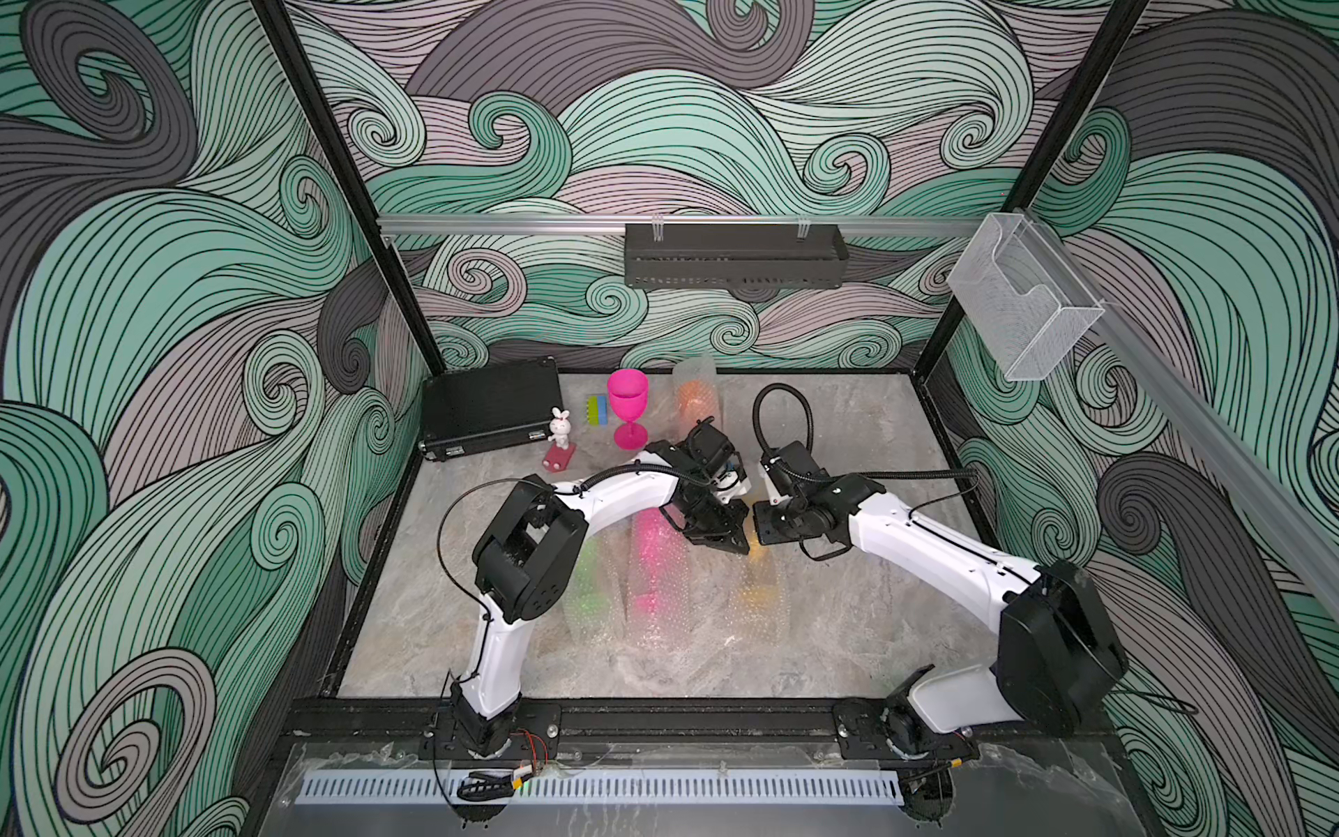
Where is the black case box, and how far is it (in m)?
(517, 402), 1.177 m
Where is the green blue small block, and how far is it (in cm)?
(595, 408), 114.5 cm
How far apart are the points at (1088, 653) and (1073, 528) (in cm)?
55.5
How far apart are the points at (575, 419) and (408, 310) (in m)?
0.43
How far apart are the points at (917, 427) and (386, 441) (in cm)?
114.7
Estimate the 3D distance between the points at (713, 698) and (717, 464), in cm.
36.4
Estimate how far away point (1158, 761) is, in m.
0.69
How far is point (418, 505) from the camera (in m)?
1.00
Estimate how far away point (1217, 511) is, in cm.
62.0
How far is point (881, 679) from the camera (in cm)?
80.0
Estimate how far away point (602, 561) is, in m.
0.86
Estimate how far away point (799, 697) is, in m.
0.79
